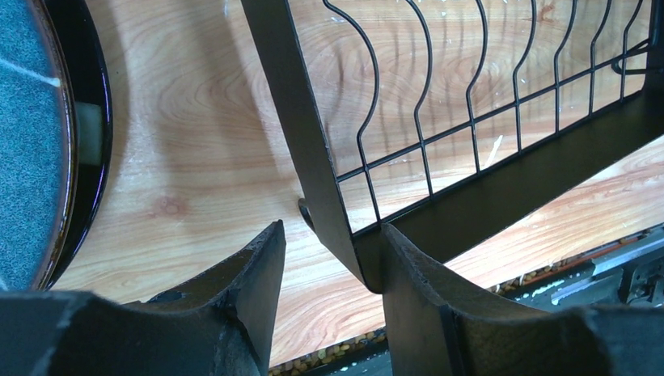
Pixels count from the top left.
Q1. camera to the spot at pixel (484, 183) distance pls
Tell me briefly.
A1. 0.201 m, roughly.

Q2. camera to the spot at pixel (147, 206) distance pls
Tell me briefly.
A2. 0.166 m, roughly.

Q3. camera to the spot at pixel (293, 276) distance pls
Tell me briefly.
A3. 0.207 m, roughly.

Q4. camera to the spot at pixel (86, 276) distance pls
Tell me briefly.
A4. 0.163 m, roughly.

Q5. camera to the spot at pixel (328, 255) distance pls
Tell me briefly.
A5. 0.214 m, roughly.

